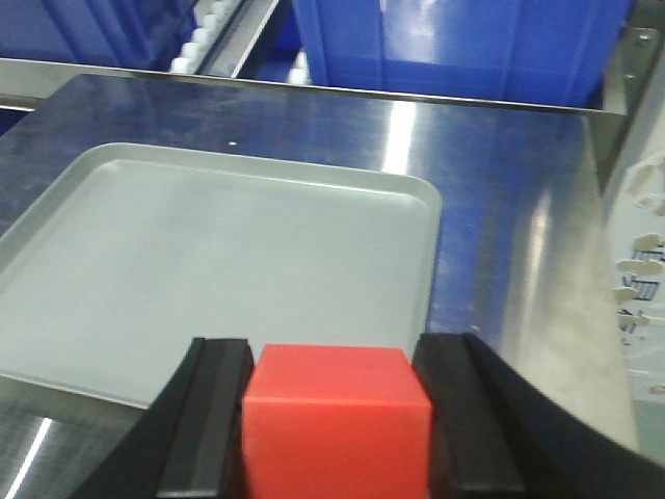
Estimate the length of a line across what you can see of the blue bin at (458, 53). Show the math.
Physical span ≈ 29.9 cm
Opposite edges: (307, 53), (610, 53)
Apparent span = 610 - 307 = 303 px
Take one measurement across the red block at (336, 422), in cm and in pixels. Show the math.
Physical span ≈ 3.1 cm
Opposite edges: (243, 422), (430, 422)
Apparent span = 430 - 243 = 187 px
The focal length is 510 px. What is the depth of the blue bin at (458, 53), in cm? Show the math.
Depth = focal length · physical span / apparent span = 510 · 29.9 / 303 = 50.3 cm
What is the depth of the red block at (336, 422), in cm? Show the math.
Depth = focal length · physical span / apparent span = 510 · 3.1 / 187 = 8.5 cm
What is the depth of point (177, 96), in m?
0.575
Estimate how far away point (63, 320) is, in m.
0.368
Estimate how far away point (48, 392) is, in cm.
33.1
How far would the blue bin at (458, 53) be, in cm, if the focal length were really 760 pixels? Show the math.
Depth = focal length · physical span / apparent span = 760 · 29.9 / 303 = 75.0 cm
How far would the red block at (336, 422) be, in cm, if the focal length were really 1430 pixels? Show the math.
Depth = focal length · physical span / apparent span = 1430 · 3.1 / 187 = 23.7 cm
